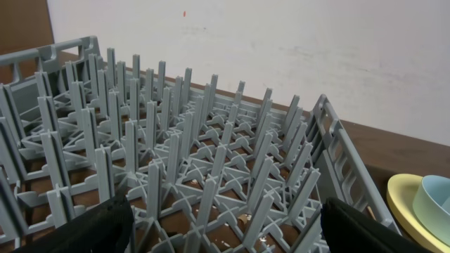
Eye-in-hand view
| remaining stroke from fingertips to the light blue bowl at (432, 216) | 6.2 in |
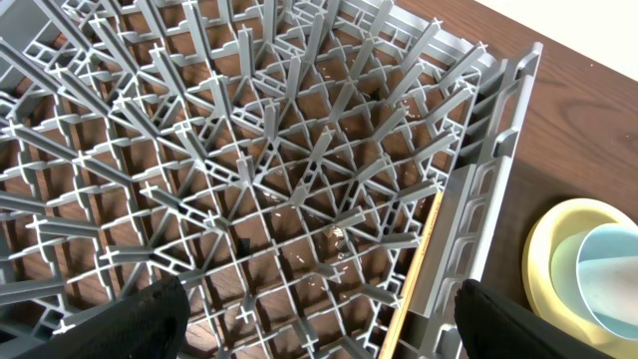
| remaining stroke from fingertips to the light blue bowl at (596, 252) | 8.8 in |
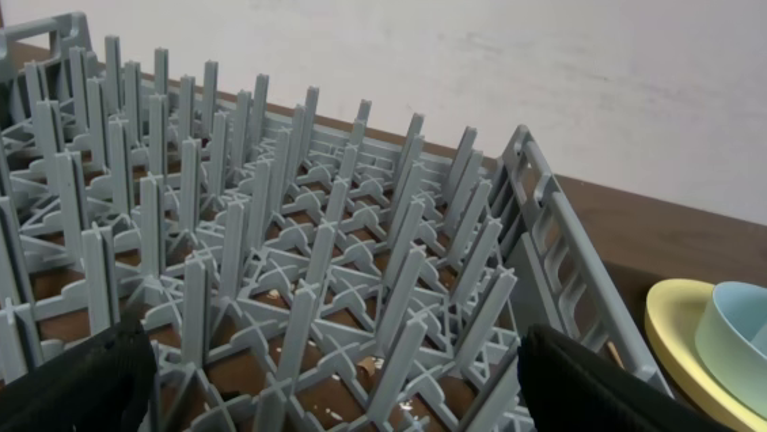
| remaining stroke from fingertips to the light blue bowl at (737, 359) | 6.1 in |
